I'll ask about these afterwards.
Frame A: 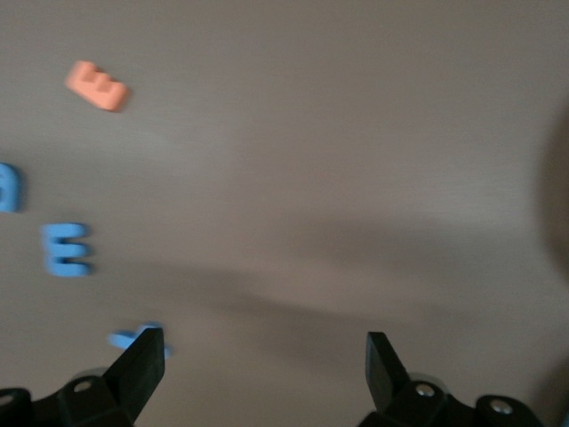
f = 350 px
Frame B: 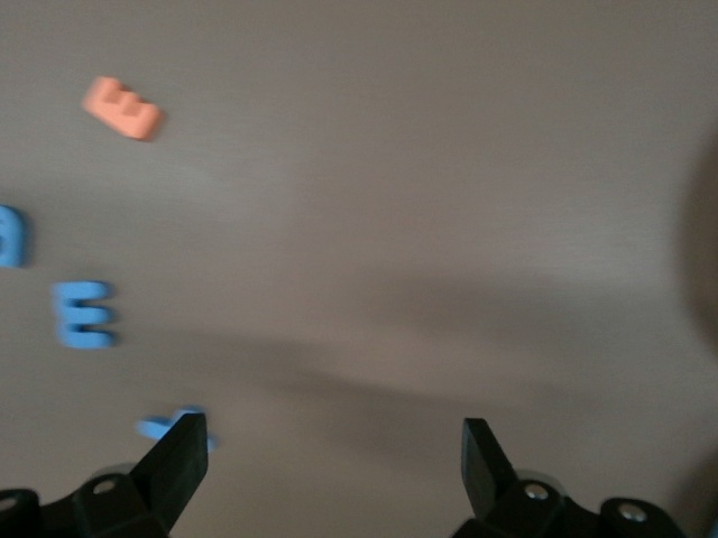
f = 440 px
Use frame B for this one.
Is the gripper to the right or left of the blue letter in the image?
right
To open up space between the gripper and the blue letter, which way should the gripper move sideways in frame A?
right
